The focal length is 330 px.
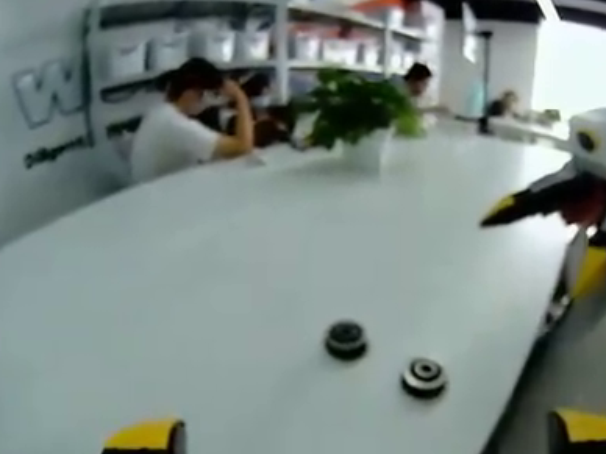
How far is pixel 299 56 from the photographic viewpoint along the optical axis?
2568 millimetres

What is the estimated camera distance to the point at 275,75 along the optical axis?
7.949 ft

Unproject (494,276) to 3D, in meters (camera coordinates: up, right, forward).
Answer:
(-0.067, 0.270, 0.413)

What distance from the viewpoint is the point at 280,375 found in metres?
0.30

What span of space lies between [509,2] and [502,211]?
19.369 ft

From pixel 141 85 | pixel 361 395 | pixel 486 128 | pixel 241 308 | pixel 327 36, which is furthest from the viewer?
pixel 327 36

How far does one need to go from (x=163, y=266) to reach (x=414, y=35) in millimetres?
4168

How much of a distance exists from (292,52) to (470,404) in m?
2.84

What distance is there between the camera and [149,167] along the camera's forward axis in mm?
1253

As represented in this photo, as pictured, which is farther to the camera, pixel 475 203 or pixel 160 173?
pixel 160 173

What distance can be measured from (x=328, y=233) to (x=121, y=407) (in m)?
0.43

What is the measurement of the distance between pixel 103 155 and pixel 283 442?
2071 mm

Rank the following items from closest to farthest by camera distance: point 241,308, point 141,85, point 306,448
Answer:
point 306,448 < point 241,308 < point 141,85

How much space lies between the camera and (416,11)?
3531 mm

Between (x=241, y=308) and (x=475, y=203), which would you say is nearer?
(x=241, y=308)

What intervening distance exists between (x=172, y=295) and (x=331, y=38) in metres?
3.43

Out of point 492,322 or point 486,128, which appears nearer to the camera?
point 492,322

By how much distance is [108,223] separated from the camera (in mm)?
768

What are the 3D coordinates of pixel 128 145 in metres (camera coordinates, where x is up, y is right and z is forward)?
(0.549, -1.148, 1.921)

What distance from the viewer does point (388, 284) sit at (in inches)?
16.66

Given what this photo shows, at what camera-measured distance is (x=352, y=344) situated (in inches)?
11.97

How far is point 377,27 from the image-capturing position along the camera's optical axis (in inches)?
122.51

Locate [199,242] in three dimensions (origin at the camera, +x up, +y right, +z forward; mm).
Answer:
(-25, -193, 596)
